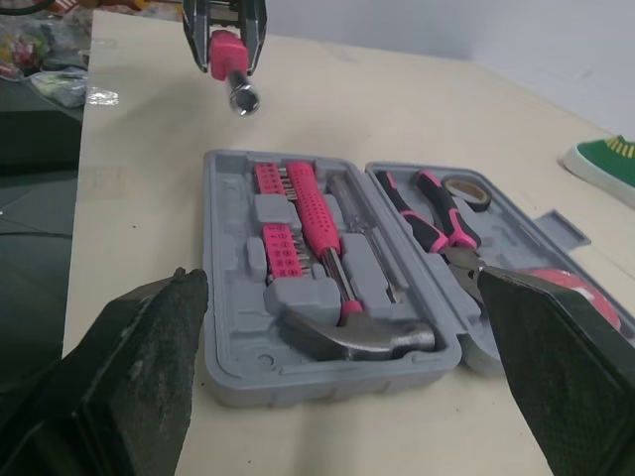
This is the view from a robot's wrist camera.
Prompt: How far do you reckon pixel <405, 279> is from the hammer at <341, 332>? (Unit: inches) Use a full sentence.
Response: Going straight from pixel <405, 279> to the hammer at <341, 332> covers 2.5 in.

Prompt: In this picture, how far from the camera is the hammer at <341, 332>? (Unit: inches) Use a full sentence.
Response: From where the picture was taken, the hammer at <341, 332> is about 7.3 in away.

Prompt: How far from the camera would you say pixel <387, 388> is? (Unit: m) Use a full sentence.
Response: Measured from the camera, pixel <387, 388> is 0.180 m away.

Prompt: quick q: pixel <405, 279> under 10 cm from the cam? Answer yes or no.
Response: No

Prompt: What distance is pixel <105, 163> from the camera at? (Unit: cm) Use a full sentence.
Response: The z-distance from the camera to pixel <105, 163> is 28.8 cm.

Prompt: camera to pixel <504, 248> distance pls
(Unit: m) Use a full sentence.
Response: From the viewpoint of this photo, pixel <504, 248> is 0.284 m away.

